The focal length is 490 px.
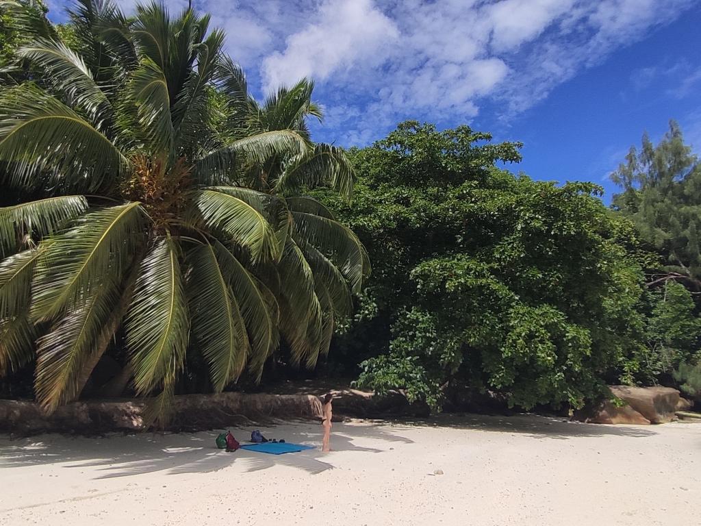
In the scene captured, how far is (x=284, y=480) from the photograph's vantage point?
22.4 feet

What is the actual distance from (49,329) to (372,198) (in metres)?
8.84

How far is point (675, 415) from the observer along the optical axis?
1892 centimetres

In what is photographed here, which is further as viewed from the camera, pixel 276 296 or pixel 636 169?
pixel 636 169

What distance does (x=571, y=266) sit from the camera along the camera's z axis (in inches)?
529

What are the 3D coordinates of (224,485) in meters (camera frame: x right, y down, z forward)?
(-1.63, 2.88, 6.34)

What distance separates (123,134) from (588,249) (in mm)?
11765

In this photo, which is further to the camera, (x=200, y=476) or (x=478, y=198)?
(x=478, y=198)

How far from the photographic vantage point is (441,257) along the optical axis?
45.0ft

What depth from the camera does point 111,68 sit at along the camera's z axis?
9.50 meters

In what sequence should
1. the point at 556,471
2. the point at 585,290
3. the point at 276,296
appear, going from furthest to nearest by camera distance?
the point at 585,290
the point at 276,296
the point at 556,471

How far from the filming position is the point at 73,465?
731 cm

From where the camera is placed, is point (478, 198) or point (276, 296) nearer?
point (276, 296)

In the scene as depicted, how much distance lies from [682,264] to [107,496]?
80.6ft

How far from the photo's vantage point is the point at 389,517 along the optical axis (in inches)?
215

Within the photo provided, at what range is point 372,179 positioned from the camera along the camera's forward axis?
639 inches

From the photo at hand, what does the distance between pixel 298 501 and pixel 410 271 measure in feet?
30.5

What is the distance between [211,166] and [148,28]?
8.11 feet

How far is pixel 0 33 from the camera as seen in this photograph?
1055 cm

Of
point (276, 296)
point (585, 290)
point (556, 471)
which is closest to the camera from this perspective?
point (556, 471)

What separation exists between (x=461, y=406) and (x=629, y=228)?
8879 millimetres

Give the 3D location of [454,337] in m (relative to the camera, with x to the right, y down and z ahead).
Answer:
(2.70, 1.92, 12.70)

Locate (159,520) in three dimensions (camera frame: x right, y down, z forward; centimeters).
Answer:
(-191, 259, 492)
